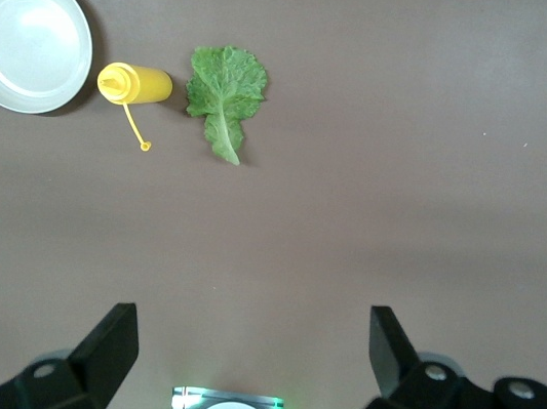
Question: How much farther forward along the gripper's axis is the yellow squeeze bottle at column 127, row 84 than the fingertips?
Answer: 0.30 meters

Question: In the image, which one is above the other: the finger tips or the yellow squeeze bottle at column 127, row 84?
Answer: the yellow squeeze bottle at column 127, row 84

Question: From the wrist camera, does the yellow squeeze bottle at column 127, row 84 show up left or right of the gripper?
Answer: left

